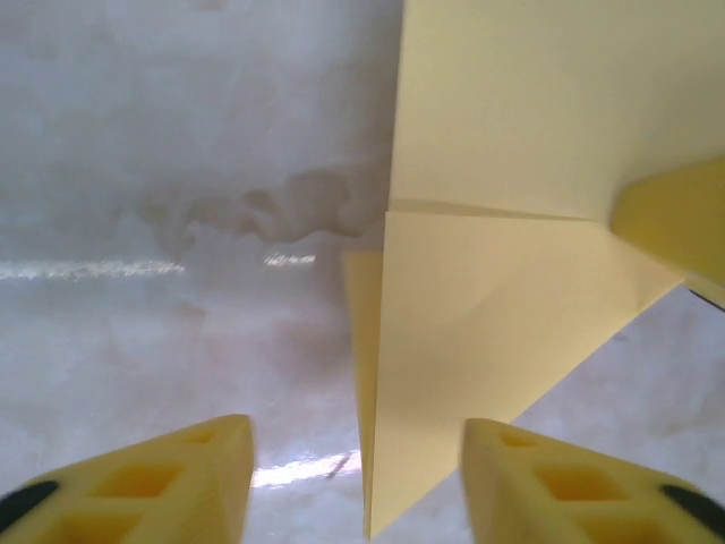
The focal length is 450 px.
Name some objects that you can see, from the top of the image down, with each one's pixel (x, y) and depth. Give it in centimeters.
1. yellow block: [676, 218], 9.3 cm
2. yellow block: [480, 316], 12.0 cm

